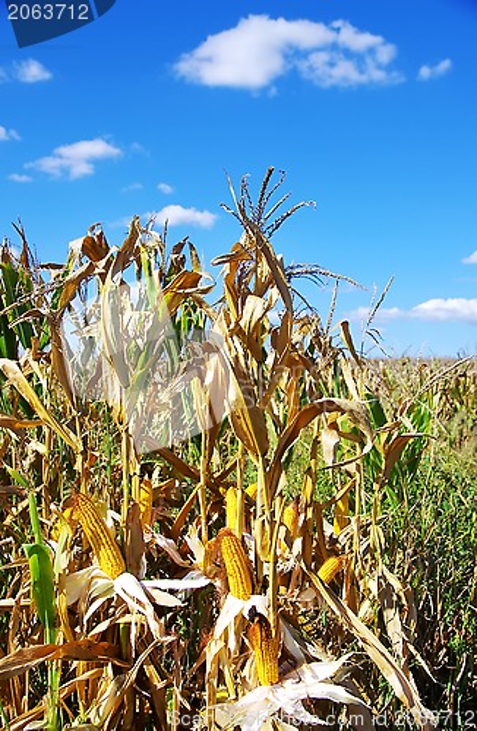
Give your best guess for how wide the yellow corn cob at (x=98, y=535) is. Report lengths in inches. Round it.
2

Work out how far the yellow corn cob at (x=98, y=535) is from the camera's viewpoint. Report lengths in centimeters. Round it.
232

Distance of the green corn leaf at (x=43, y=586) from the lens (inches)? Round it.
83

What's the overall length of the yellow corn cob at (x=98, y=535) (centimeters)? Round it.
18

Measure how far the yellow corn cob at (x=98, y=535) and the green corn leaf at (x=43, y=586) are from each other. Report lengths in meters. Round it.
0.23

